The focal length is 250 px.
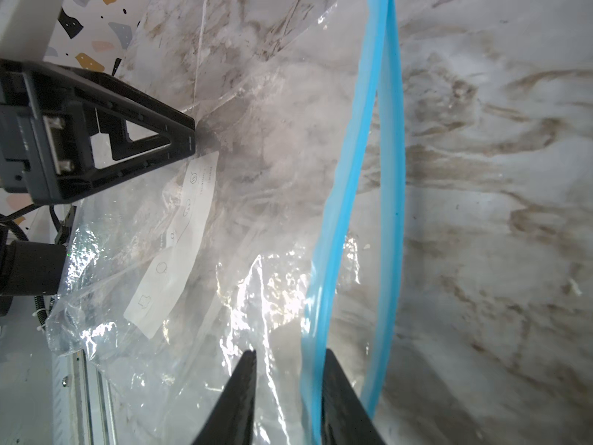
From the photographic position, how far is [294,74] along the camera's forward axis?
18.0 centimetres

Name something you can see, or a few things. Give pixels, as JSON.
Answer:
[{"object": "light-blue zipper", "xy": [344, 200]}]

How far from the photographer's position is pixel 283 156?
17.1cm

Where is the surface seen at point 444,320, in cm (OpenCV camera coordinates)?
(6.1, 3.8, 10.6)

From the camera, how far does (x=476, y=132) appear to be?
0.11 meters

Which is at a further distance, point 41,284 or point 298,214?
point 41,284

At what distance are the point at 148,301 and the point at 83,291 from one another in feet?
0.48

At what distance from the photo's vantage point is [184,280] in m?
0.20

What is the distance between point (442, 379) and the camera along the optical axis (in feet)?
0.34

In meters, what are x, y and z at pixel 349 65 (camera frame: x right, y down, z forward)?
(0.033, -0.091, 0.155)

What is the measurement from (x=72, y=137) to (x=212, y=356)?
15.1 cm

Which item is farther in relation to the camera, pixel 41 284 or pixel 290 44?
pixel 41 284

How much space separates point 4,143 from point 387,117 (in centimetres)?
20.1

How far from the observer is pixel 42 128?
0.12 meters

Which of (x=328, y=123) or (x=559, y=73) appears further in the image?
(x=328, y=123)

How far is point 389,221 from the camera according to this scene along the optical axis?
4.91 inches

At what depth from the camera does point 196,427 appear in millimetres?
168

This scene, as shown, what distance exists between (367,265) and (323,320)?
3.4cm
